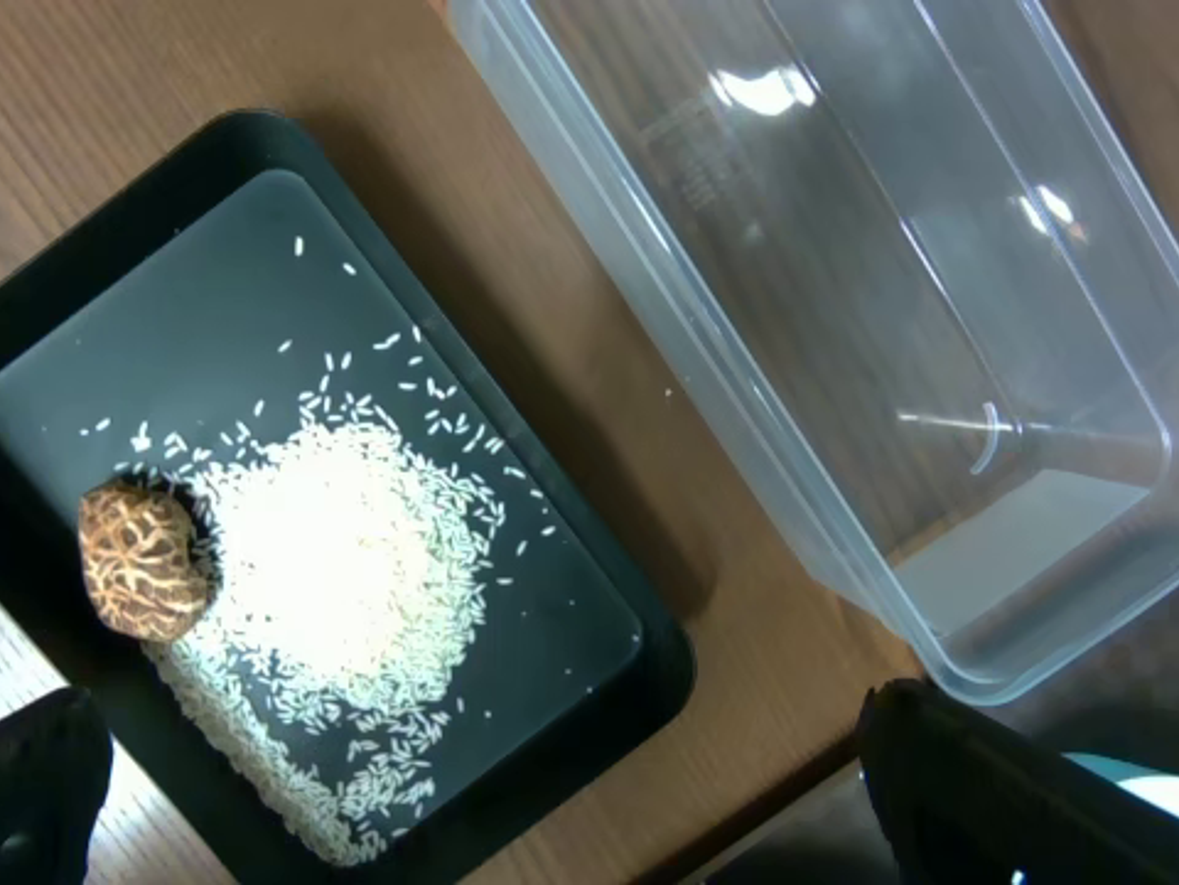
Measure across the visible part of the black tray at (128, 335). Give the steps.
Real size ≈ 28.5 cm
Edge pixels: (54, 246), (509, 839)
Size in the image = √((509 − 54)² + (839 − 246)²) = 747 px
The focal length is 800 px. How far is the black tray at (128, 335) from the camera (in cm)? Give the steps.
Distance from the camera = focal length × real size / size in the image = 800 × 28.5 / 747 = 30.5 cm
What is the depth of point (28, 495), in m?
0.32
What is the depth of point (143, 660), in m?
0.32
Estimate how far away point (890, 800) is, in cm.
9.1
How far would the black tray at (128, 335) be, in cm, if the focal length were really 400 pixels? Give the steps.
Distance from the camera = focal length × real size / size in the image = 400 × 28.5 / 747 = 15.3 cm
